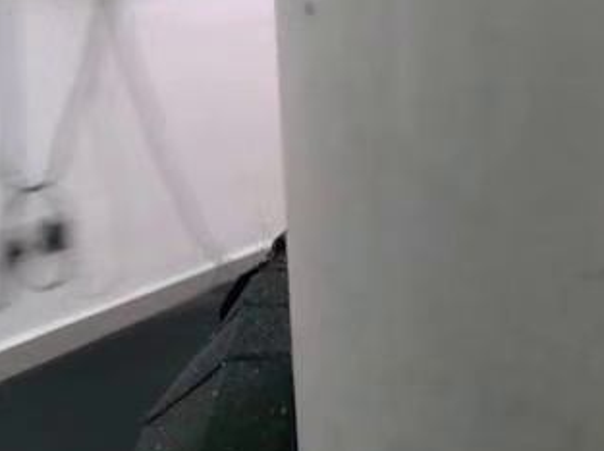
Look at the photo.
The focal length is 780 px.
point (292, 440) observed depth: 0.064 m
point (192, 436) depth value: 0.067 m
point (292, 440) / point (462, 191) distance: 0.026 m
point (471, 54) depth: 0.049 m
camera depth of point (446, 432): 0.054 m
